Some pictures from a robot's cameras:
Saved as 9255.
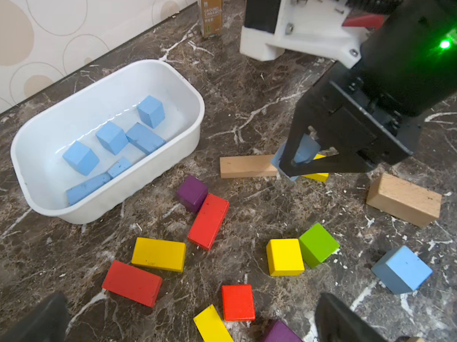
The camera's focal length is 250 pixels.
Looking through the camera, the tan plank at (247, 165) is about 34 cm away.
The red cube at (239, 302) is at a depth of 25 cm.
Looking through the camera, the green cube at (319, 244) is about 28 cm away.
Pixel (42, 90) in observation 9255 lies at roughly 46 cm from the camera.
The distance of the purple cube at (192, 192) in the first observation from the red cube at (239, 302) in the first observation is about 12 cm.
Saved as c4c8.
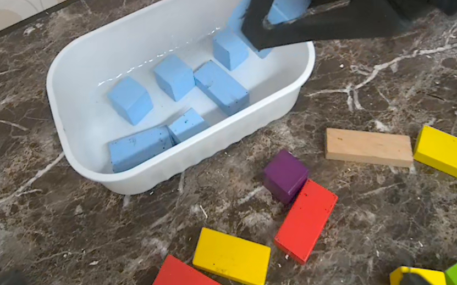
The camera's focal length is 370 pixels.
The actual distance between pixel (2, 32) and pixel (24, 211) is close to 26 cm.
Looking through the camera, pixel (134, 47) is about 40 cm away.
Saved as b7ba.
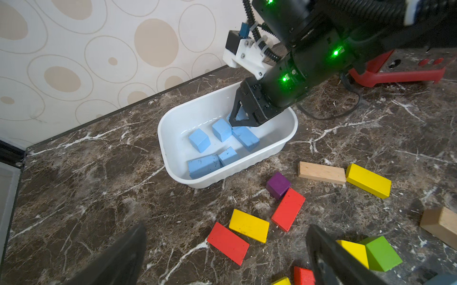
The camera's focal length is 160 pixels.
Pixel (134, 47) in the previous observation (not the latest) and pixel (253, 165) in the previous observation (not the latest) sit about 18 cm from each other.
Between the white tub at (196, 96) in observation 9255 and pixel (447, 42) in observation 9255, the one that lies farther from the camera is the white tub at (196, 96) in observation 9255.
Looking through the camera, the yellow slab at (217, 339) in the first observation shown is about 25 cm away.
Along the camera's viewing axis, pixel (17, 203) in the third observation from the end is 32 cm out.
